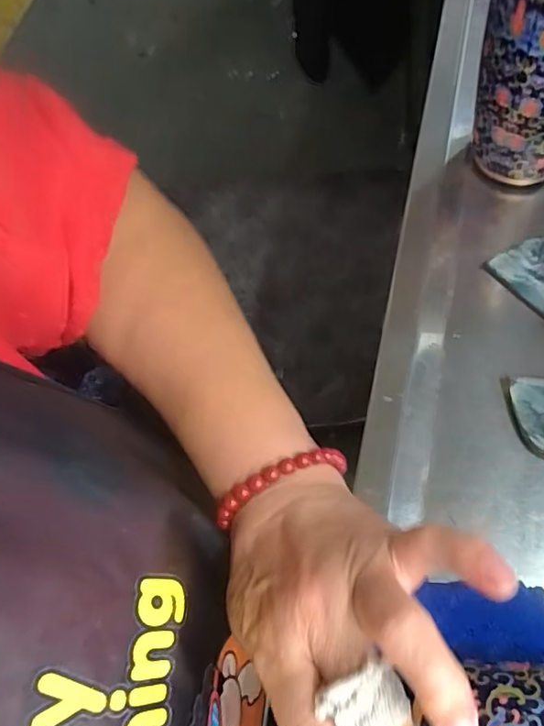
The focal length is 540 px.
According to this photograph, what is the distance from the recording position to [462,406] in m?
0.345

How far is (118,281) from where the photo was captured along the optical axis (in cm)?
30.3

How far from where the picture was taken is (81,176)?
0.292 meters

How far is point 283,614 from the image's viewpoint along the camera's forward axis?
0.185m

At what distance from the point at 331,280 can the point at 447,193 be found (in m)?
0.694

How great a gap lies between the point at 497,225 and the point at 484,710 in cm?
37.9

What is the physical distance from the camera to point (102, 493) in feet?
0.697

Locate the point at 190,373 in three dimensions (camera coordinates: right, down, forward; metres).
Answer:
(-0.033, 0.010, 0.281)

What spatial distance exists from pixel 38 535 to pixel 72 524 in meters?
0.012

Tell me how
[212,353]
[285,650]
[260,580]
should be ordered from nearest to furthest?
[285,650] → [260,580] → [212,353]

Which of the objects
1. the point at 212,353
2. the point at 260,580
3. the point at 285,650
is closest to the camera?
the point at 285,650

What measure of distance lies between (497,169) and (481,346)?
0.495ft

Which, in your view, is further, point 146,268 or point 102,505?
point 146,268

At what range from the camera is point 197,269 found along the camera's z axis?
313 millimetres

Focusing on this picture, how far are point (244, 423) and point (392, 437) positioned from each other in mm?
113

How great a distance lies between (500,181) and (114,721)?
43.2 cm

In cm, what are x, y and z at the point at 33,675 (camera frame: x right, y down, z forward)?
(-7.0, 9.8, 17.3)

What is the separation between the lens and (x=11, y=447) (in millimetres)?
199

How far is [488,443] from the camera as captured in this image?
0.328m

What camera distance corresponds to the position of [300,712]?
0.167 metres

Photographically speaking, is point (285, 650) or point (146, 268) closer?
point (285, 650)

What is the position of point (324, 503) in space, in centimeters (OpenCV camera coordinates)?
(2.5, 6.4, 23.4)
